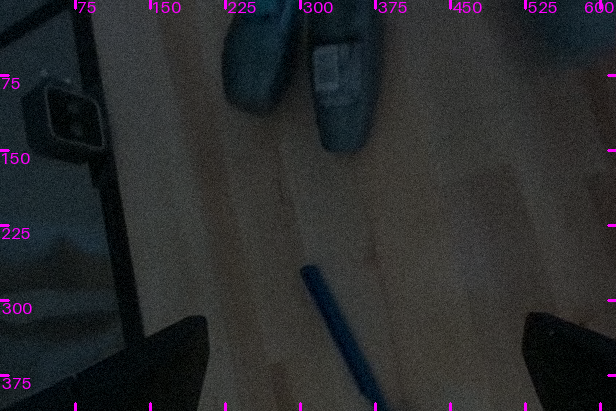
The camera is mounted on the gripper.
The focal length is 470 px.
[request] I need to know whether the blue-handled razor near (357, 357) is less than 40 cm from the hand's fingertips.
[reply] Yes
